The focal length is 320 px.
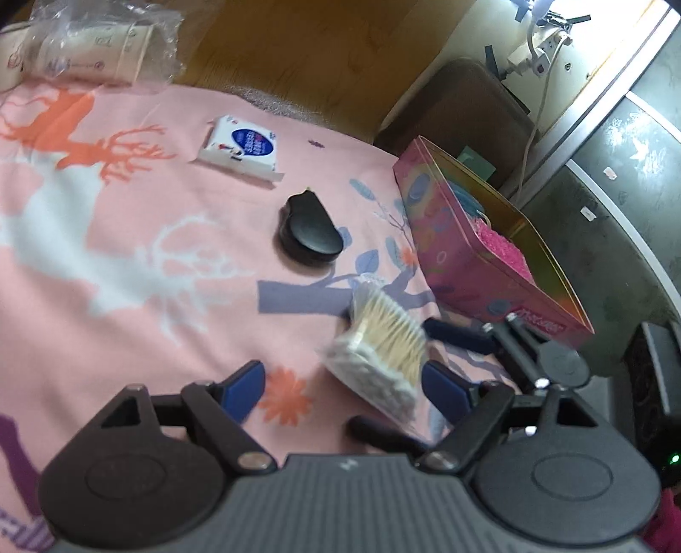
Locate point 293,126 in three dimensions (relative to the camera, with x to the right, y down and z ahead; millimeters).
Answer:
(-71, -211, 369)

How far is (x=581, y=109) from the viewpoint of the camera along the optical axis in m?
0.497

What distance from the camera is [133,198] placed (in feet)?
0.522

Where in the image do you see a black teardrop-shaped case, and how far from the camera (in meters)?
(311, 232), 0.216 meters

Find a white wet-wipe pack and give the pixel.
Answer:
[241, 147]

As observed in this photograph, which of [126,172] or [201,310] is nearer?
[201,310]

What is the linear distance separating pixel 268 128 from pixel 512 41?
46.9 cm

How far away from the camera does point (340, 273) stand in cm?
22.3

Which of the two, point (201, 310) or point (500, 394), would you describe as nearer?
point (500, 394)

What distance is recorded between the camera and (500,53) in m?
0.400

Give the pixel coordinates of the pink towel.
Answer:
[507,257]

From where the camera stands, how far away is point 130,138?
0.621 ft

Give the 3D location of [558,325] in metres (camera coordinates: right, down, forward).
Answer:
(0.248, 0.044, 0.310)

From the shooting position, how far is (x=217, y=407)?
7.6cm

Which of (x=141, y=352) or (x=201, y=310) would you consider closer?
(x=141, y=352)

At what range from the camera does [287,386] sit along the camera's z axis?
146mm

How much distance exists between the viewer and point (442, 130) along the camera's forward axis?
508 millimetres

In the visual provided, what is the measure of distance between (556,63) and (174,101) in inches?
27.81

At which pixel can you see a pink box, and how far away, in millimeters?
(481, 251), 246 millimeters

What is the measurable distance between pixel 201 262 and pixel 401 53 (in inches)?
17.20

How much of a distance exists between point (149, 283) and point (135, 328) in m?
0.027
